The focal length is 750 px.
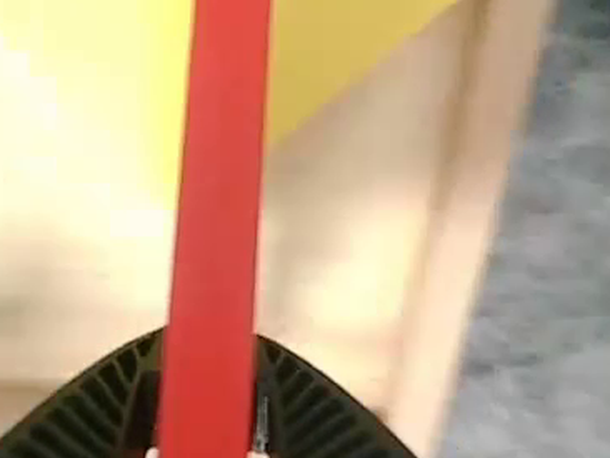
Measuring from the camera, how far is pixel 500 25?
0.424 feet

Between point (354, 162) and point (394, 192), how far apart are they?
0.010m

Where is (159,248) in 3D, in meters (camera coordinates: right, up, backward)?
(-0.030, -0.004, -0.153)

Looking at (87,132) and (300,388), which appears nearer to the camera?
(300,388)

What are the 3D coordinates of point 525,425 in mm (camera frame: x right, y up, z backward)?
(51, -45, -177)

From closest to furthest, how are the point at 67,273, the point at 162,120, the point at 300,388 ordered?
the point at 300,388
the point at 162,120
the point at 67,273

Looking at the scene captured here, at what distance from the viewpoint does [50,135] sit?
0.143 meters

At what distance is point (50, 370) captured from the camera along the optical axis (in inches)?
6.54

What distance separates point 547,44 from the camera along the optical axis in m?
0.139

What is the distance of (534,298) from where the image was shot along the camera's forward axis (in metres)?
0.162

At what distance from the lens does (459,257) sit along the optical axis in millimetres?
147

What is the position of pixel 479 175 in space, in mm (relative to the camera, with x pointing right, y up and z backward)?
(32, 10, -141)

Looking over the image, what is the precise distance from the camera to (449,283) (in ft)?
0.492

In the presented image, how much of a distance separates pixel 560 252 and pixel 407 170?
3.8 cm

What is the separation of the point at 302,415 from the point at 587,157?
0.080m

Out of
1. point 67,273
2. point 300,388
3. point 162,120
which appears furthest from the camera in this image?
point 67,273

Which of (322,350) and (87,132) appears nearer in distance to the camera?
(87,132)

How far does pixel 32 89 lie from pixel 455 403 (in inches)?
4.47

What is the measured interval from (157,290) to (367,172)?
0.051 meters

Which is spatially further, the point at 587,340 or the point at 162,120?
the point at 587,340

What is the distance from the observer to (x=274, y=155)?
145mm

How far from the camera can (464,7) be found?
0.135m

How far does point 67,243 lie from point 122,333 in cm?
2.4
